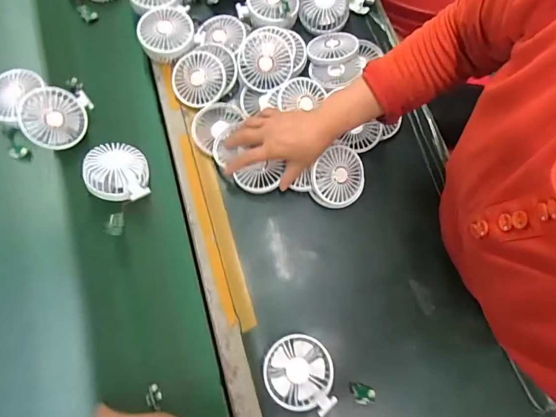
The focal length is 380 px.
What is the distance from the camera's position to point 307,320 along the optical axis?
56.1 centimetres

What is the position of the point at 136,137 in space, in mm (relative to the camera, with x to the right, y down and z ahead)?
(-366, -184, 1005)

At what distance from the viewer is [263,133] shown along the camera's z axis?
1.775ft

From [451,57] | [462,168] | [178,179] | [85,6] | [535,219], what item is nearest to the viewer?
[535,219]

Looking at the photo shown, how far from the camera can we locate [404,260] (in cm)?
57.2

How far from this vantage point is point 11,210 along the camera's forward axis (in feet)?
3.375

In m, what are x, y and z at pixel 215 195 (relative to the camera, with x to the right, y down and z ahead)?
(-0.095, -0.020, 0.587)

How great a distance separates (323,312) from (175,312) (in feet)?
1.088

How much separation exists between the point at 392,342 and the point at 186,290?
1.371 feet

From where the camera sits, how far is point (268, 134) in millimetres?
536

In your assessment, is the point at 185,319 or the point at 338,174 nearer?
the point at 338,174

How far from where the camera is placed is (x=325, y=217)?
58.5 cm

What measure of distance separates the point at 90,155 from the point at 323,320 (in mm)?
413

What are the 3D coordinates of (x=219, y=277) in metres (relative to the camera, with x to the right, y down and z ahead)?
(-0.084, 0.100, 0.559)

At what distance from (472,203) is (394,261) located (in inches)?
10.57

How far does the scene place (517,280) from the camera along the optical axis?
271mm

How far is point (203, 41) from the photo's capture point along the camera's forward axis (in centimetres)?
63.6

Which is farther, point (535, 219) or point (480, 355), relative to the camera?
point (480, 355)

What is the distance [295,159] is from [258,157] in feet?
0.167

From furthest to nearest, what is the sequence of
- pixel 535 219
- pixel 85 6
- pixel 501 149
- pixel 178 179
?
pixel 85 6 → pixel 178 179 → pixel 501 149 → pixel 535 219

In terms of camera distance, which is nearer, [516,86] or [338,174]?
[516,86]

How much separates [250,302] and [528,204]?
15.09 inches

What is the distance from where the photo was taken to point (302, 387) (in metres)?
0.508
